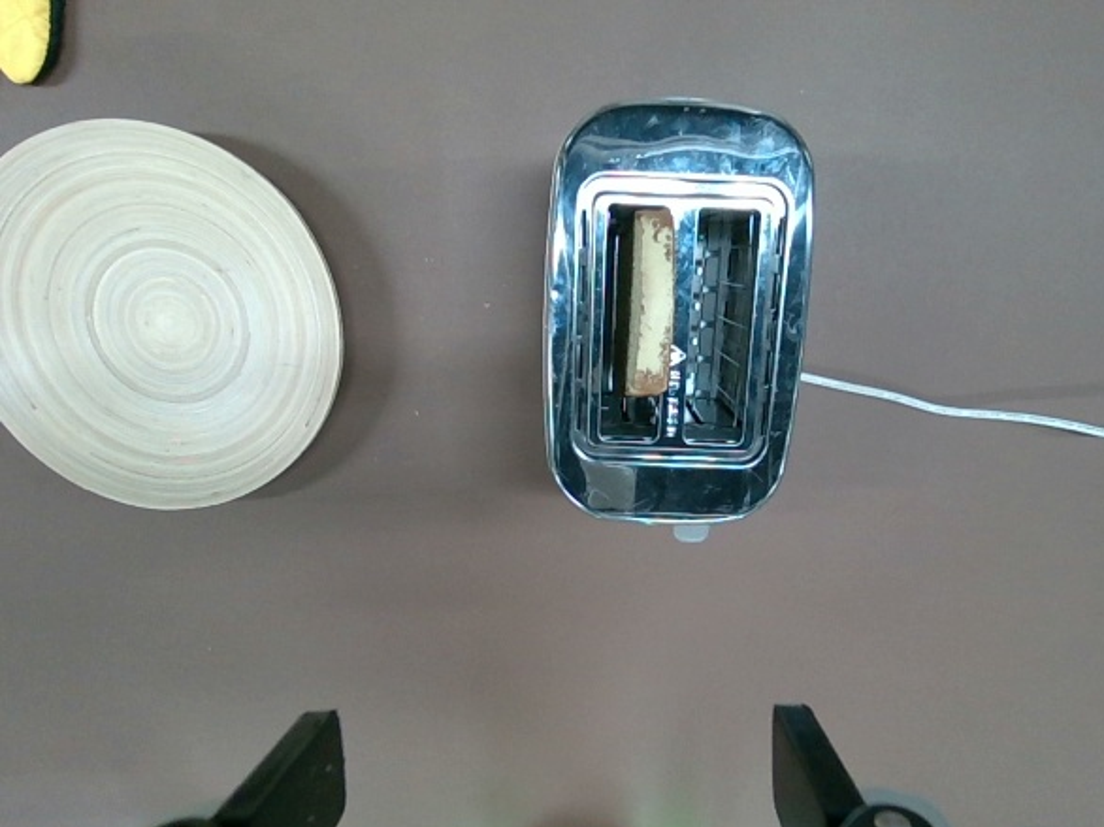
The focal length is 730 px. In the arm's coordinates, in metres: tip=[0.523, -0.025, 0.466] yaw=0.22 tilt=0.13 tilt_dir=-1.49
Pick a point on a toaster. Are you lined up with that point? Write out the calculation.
Toaster: at (679, 311)
Where the gripper would land: (593, 433)
Offset right in the picture ≈ 0.052 m
Offset up in the picture ≈ 0.075 m
Picture right, in the arm's axes = (cos(yaw), sin(yaw)) = (cos(0.22), sin(0.22)) = (0.976, 0.218)
Picture up, in the arm's axes = (-sin(yaw), cos(yaw)) = (-0.218, 0.976)
Move = offset right · picture right + offset up · picture up = 0.052 · (0.976, 0.218) + 0.075 · (-0.218, 0.976) = (0.034, 0.085) m
New position = tip + move = (0.523, -0.025) + (0.034, 0.085) = (0.557, 0.060) m
Distance to move = √(0.034² + 0.085²) = 0.092 m
Lined up (within 0.02 m)? 0.092 ≥ 0.02, so no
